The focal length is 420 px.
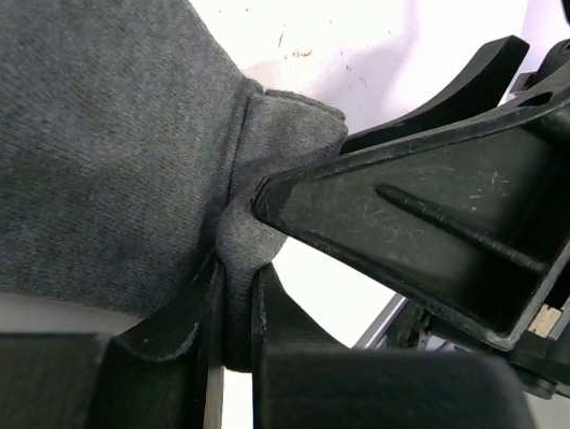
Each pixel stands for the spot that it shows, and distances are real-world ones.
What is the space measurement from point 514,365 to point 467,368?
0.408 metres

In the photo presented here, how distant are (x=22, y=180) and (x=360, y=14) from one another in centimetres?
16.9

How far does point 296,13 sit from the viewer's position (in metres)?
0.161

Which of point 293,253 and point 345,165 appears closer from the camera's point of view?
point 345,165

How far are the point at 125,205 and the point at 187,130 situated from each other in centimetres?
3.0

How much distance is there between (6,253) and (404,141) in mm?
105

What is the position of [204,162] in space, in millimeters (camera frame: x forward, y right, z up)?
(137, -27, 17)

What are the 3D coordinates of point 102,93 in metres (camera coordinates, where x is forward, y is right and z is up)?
(0.104, -0.046, 0.031)

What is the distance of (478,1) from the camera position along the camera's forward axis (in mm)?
348

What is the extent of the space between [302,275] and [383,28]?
0.450 feet

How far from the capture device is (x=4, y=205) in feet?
0.297

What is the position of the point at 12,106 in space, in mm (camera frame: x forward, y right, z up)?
(87, -59, 23)

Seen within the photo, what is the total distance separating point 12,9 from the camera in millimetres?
83

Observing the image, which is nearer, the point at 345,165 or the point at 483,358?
the point at 483,358

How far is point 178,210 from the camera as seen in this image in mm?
131

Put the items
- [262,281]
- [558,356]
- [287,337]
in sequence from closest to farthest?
[287,337]
[262,281]
[558,356]

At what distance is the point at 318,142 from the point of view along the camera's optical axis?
14.3 centimetres

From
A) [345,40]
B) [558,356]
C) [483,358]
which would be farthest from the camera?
[558,356]

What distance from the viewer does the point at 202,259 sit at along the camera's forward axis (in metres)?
0.147

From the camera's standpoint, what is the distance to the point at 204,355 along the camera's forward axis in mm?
64

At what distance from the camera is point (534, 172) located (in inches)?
4.88

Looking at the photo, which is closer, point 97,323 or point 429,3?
point 97,323
